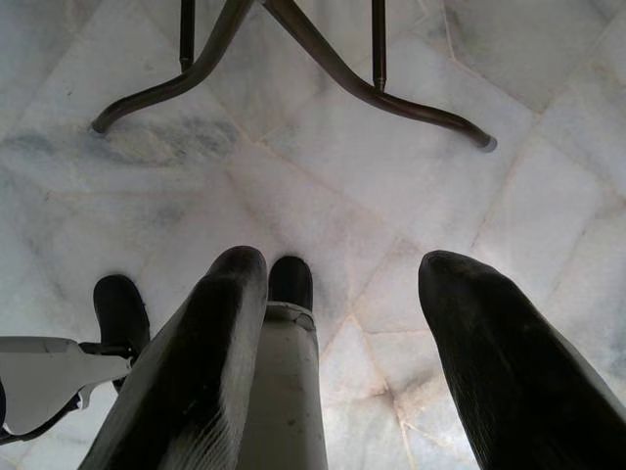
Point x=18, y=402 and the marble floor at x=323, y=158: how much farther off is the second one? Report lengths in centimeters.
30.1 centimetres.
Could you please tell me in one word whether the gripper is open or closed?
Open
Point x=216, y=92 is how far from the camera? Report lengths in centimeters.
66.5 centimetres.
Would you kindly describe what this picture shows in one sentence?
Two dark gripper fingers reach out over a pale marble-like floor, with curved brown metal legs at the top and white and black parts at the lower left.
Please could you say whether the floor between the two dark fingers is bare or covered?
Mostly bare
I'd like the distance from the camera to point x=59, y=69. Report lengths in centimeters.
67.4 centimetres.
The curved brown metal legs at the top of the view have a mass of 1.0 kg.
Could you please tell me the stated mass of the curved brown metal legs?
1.0 kg
